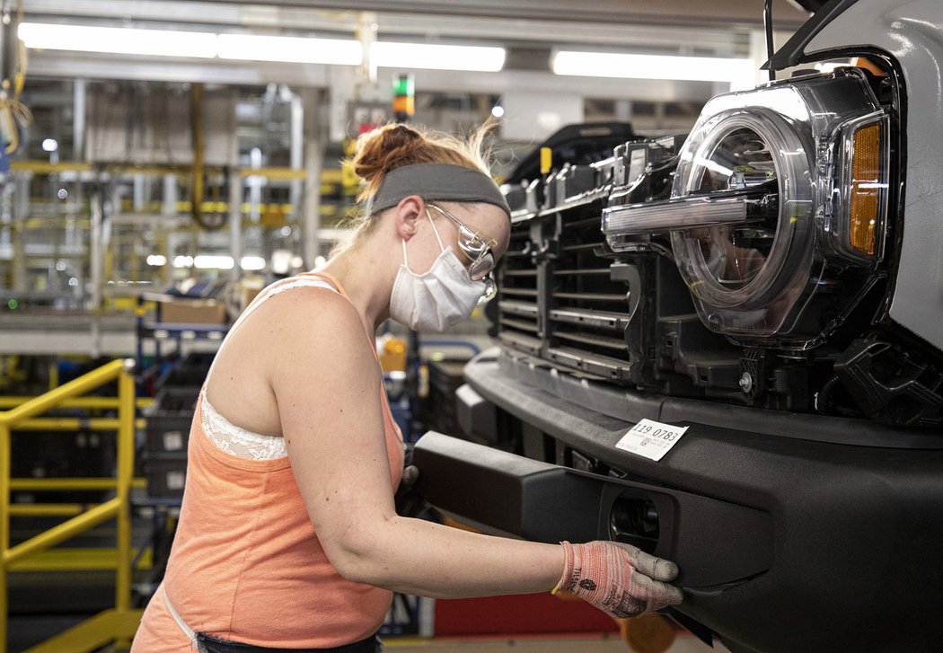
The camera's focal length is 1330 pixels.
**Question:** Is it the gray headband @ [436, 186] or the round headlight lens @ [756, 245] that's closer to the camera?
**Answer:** the round headlight lens

